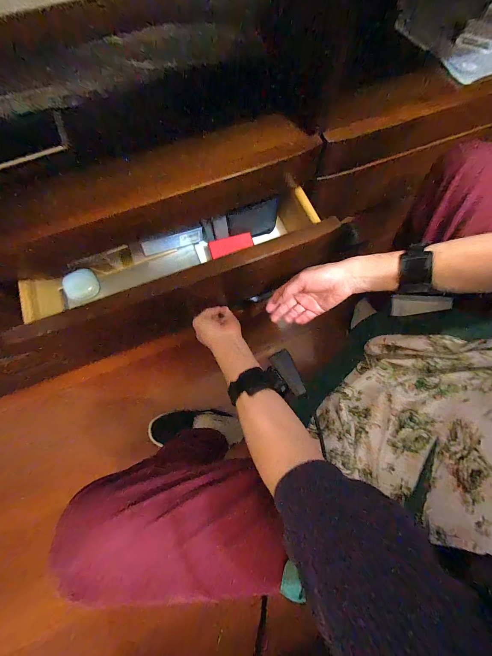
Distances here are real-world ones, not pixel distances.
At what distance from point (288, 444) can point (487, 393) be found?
0.603 ft

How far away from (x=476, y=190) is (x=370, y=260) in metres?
0.22

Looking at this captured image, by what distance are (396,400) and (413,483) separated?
88 millimetres

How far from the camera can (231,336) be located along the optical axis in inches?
16.01

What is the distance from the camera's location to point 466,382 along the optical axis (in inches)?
12.84

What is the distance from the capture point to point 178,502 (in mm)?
274

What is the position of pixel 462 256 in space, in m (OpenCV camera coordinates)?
(0.256, -0.084, 0.314)

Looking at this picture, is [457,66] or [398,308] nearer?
[398,308]

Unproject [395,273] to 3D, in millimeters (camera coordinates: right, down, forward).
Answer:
(198, -72, 352)

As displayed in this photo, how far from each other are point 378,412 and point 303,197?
35.5 centimetres

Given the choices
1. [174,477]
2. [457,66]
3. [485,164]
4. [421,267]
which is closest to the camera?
[174,477]

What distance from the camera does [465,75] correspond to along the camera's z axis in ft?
1.40

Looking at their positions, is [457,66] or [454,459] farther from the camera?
[457,66]

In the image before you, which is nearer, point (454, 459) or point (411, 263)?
point (454, 459)

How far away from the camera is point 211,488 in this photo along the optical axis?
0.29m

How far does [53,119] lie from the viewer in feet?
1.17

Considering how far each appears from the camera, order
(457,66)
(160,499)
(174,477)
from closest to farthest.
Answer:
(160,499) < (174,477) < (457,66)

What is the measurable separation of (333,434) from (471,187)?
42.6cm

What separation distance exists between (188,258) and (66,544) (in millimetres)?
438

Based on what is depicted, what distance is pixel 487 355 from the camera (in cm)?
32.7

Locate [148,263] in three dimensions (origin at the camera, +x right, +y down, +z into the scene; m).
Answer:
(-0.185, -0.122, 0.501)

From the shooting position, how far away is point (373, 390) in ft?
1.24

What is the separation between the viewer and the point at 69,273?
18.57 inches
